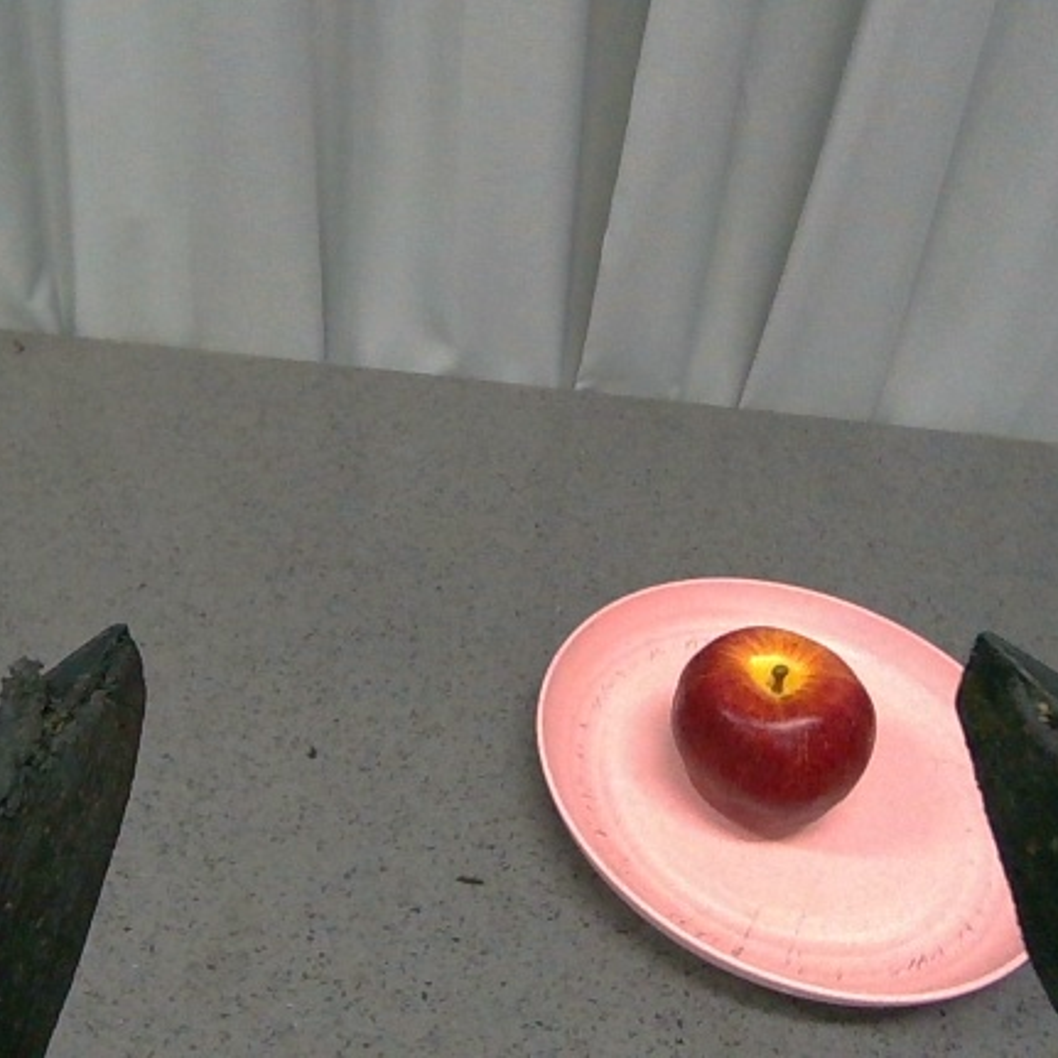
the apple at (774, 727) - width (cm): 8.0
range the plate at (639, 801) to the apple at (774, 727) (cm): 7.8
